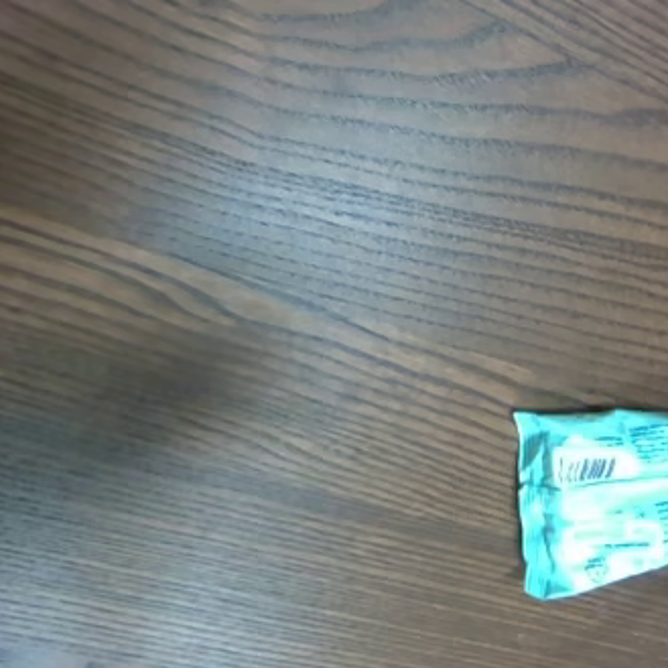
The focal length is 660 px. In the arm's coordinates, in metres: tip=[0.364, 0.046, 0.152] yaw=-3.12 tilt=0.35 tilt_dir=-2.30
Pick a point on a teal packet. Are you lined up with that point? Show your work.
Teal packet: at (654, 488)
Where the gripper would land: (220, 373)
Offset right in the image: about 0.189 m
Offset up in the image: about -0.059 m
Image right, in the arm's axes = (cos(yaw), sin(yaw)) = (cos(-3.12), sin(-3.12)) = (-1.000, -0.022)
Image up, in the arm's axes = (-sin(yaw), cos(yaw)) = (0.022, -1.000)
Move = offset right * image right + offset up * image up = 0.189 * (-1.000, -0.022) + (-0.059) * (0.022, -1.000) = (-0.190, 0.055) m
Target = tip + move = (0.364, 0.046) + (-0.190, 0.055) = (0.174, 0.101) m
Length of the move = sqrt((-0.190)^2 + 0.055^2) = 0.198 m
Lined up (within 0.02 m)? 0.198 >= 0.02, so no
